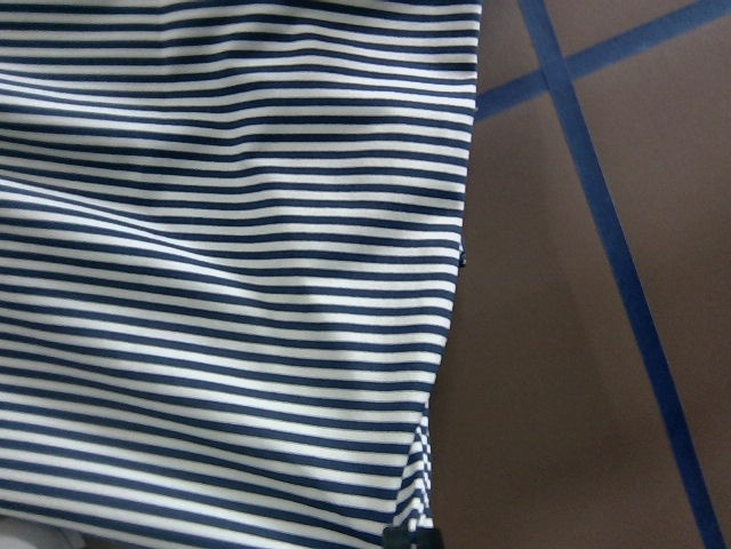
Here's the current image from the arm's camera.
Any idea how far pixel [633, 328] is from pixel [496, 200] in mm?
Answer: 84 millimeters.
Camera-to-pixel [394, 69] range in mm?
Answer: 220 millimeters.
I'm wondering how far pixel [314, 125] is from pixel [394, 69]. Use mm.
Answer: 41 millimeters.
